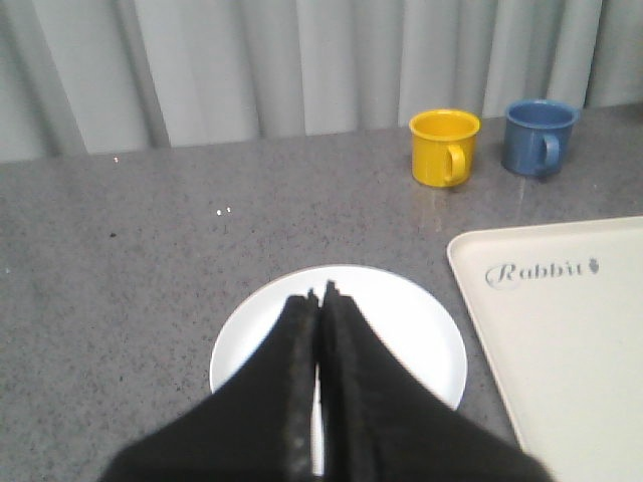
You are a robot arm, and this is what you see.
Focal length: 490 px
Question: Answer this for the image: the plate near (422, 332) closer to the camera than the surface at (504, 38)? Answer yes or no.
Answer: yes

Question: In terms of distance from the camera, by what margin does the surface at (490, 175) exceed the surface at (263, 350)? Reply in plain English.
Answer: 48.6 centimetres, approximately.

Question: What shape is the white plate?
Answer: The white plate is round.

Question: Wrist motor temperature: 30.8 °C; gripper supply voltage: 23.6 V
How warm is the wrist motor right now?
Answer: The wrist motor is at 30.8 °C.

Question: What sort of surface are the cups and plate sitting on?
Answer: A dark, speckled countertop

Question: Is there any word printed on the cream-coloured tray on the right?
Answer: Yes, "Rabbit"

Question: I'm wondering how far the surface at (546, 313) is from the plate near (422, 332). Reply in plain English.
Answer: It comes to 10.0 centimetres.

